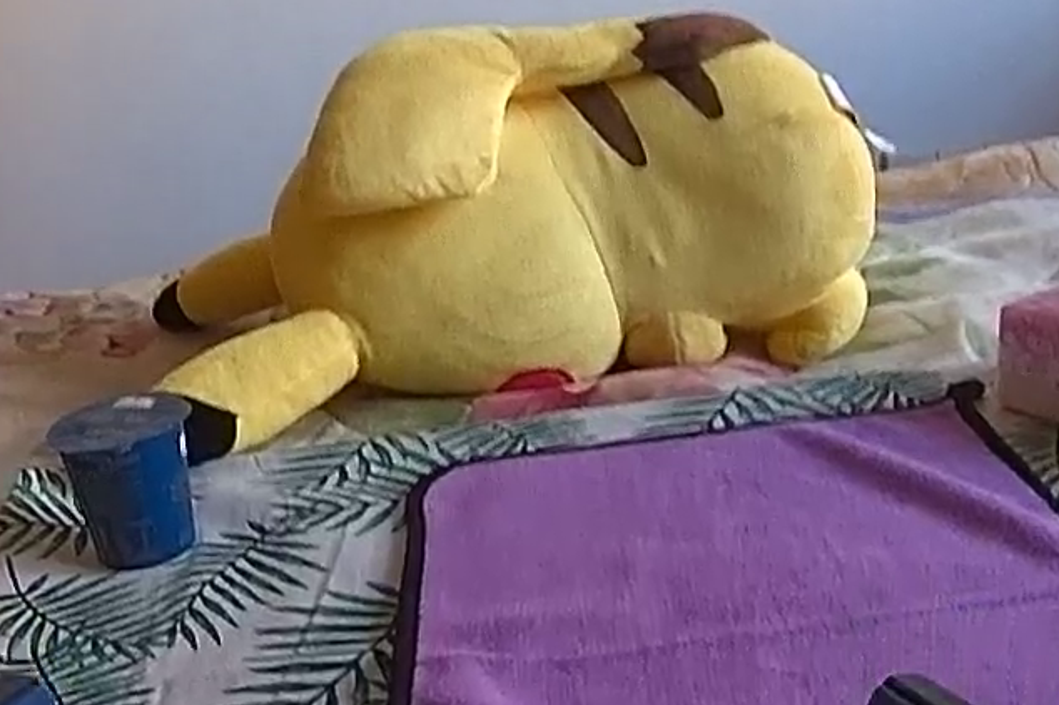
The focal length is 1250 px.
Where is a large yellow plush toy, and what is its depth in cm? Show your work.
Location: (500, 202)
Edges: (480, 28), (534, 372)
Apparent size = sqrt((534 - 480)^2 + (372 - 28)^2) = 348 px
Real size: about 20.7 cm
Distance from the camera = focal length * real size / apparent size = 1250 * 20.7 / 348 = 74.4 cm
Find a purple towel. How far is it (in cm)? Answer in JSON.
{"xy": [647, 640], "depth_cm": 43.3}
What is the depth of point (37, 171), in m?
1.695
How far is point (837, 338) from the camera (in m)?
0.741
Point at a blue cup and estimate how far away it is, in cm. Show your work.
Location: (127, 443)
Edges: (117, 398), (125, 568)
Apparent size = sqrt((125 - 117)^2 + (568 - 398)^2) = 170 px
Real size: about 7.6 cm
Distance from the camera = focal length * real size / apparent size = 1250 * 7.6 / 170 = 55.9 cm
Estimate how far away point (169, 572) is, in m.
0.533
